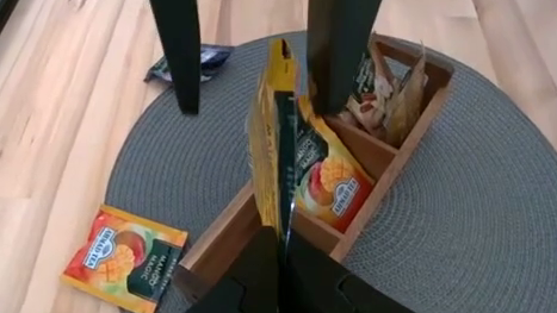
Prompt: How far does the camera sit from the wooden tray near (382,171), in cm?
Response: 29.1 centimetres

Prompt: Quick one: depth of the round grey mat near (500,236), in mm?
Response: 299 millimetres

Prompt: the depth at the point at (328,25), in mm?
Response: 84 millimetres

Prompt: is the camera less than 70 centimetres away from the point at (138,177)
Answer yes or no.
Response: Yes

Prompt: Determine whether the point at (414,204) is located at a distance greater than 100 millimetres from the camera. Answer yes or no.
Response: Yes

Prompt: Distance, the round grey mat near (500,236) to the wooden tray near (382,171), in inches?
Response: 4.0 inches

